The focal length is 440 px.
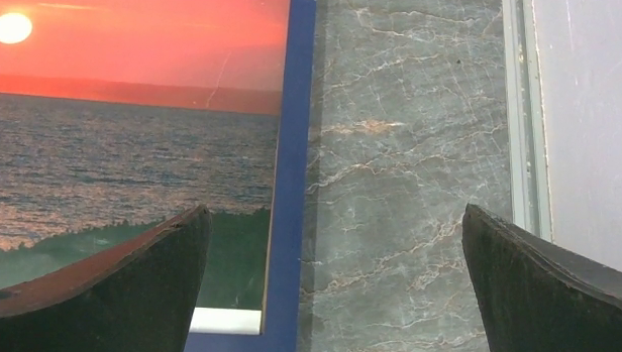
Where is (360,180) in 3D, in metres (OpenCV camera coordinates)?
(0.037, 0.003, 0.316)

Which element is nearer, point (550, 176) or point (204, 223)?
point (204, 223)

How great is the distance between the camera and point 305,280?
296 millimetres

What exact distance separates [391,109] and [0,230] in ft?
0.916

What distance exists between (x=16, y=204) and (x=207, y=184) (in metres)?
0.124

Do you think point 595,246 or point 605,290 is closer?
point 605,290

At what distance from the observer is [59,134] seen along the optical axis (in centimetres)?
31.3

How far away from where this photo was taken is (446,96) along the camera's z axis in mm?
337

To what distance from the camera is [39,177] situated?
0.305 meters

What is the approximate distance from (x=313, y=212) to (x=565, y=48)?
249 mm

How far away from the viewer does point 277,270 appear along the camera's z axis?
0.289m

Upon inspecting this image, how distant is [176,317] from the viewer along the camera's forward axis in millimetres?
122

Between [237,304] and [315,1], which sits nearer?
[237,304]

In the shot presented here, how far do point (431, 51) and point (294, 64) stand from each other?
113mm

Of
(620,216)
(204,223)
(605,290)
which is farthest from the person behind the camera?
(620,216)

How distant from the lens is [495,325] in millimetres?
118

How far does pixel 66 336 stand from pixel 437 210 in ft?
0.893

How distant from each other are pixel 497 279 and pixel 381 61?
10.13 inches

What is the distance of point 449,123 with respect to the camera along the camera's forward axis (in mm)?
331

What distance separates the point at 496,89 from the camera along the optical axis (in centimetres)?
34.1

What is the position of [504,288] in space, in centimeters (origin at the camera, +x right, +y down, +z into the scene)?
(5.0, 2.9, 11.0)

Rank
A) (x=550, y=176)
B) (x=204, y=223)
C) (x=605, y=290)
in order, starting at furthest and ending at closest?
(x=550, y=176) → (x=204, y=223) → (x=605, y=290)

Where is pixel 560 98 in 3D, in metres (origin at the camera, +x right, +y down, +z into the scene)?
(0.202, -0.063, 0.337)
